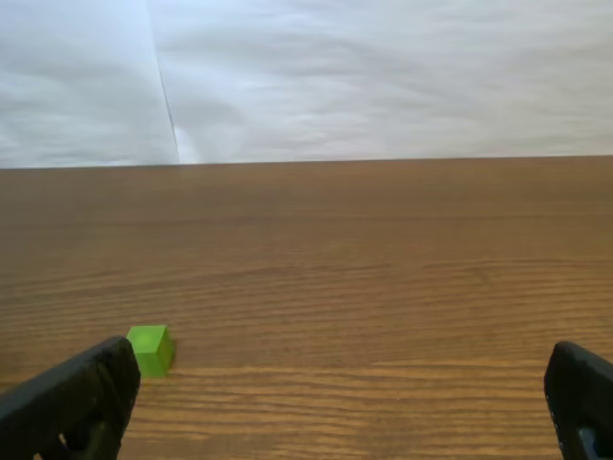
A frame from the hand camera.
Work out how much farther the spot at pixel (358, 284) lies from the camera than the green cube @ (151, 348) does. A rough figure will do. Estimated 84 mm.
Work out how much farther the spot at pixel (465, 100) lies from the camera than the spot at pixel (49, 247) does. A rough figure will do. Estimated 101 mm.
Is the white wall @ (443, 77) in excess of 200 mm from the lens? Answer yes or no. Yes.
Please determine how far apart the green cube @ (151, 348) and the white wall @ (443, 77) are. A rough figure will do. 495 mm
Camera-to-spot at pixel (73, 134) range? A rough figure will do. Around 642 mm.
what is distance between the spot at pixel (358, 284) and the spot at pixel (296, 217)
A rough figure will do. My estimate is 143 mm.
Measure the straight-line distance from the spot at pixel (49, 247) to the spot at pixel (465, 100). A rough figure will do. Looks like 556 mm.
